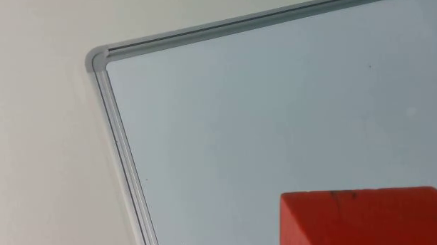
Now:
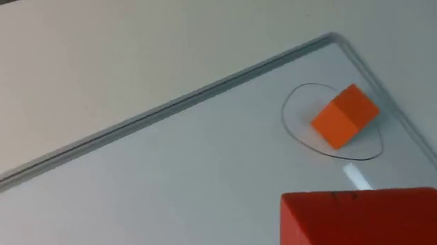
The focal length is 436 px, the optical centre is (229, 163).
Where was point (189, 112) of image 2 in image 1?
[379, 7]
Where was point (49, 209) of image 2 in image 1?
[229, 69]
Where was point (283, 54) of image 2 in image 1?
out of view
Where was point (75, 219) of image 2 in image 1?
[249, 84]
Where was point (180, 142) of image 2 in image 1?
[363, 36]
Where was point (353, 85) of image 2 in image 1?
out of view
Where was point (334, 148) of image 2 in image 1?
out of view
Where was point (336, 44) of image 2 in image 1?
out of view
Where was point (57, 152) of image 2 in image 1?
[244, 19]
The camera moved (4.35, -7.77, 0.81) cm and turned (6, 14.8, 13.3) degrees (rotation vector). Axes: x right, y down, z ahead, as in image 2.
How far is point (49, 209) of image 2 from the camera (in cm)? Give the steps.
Same point in image 1: (229, 69)
Lens distortion: small
Without the rotation = (229, 69) rotated by (-6, -14.8, -13.3) degrees = (99, 129)
Parallax in y = 129 - 209 = -80 px
Pixels from centre = 129 - 163 = -34 px
Depth = (focal length * move down - pixels from centre * move ahead) / parallax = (436 * (-7.77) - (-34) * 0.81) / (-80) = (-3387.72 - (-27.54)) / (-80) = -3360.18 / (-80) = 42.0 cm
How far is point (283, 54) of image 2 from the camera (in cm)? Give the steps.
Same point in image 1: out of view, so can't triangulate
Depth: about 60.5 cm
